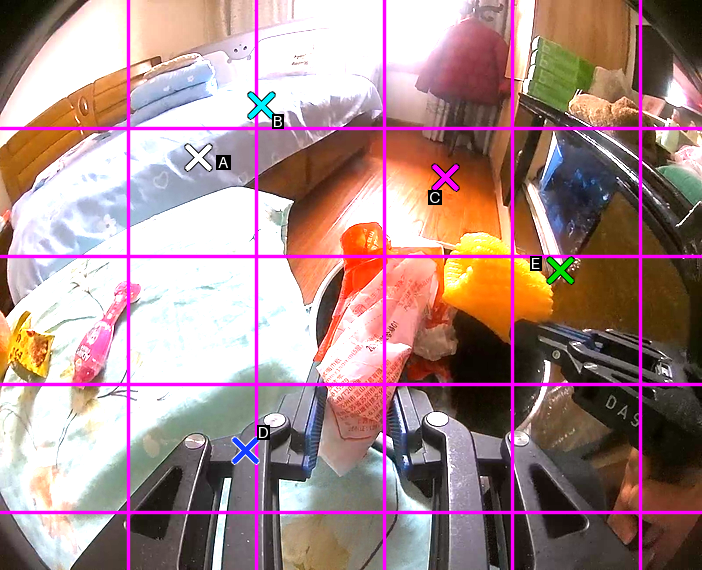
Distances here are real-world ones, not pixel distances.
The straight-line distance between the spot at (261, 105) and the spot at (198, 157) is 30.1 cm.
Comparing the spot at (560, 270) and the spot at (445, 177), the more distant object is the spot at (445, 177).
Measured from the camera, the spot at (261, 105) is 60.1 cm away.
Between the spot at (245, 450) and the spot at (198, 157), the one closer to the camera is the spot at (245, 450).
